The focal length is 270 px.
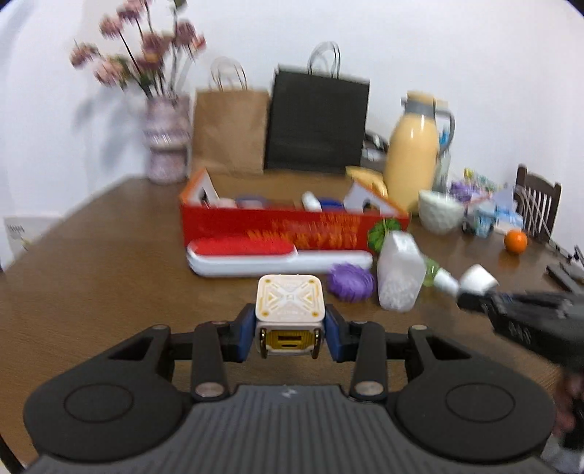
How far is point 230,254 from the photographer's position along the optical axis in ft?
0.99

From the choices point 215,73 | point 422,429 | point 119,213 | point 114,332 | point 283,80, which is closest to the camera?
point 422,429

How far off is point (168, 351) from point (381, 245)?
0.36 meters

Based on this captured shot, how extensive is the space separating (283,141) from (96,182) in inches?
25.28

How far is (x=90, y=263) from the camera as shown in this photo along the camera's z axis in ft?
0.96

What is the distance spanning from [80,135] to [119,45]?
32.2cm

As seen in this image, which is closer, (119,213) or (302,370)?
(302,370)

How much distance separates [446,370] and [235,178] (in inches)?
20.89

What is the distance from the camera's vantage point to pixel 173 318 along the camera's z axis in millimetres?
237

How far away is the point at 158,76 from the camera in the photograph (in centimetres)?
52.8

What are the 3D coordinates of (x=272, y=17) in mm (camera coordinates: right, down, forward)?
(-54, -659, 590)

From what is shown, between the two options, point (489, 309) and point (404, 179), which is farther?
point (404, 179)

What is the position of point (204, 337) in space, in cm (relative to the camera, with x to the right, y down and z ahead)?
(-3.0, 3.3, 8.8)

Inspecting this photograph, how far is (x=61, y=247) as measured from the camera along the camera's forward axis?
31.1 cm

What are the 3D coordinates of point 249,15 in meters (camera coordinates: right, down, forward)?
(-0.121, -0.663, 0.579)

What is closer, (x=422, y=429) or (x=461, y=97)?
(x=422, y=429)

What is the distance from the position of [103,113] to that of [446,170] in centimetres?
115.9

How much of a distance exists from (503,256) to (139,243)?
2.328 ft

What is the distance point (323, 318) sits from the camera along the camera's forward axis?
0.13m

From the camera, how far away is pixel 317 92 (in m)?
0.62

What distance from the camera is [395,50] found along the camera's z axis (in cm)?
66.2

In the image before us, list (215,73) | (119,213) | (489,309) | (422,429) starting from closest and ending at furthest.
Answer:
(422,429), (489,309), (119,213), (215,73)

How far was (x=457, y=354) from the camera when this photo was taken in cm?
7.4
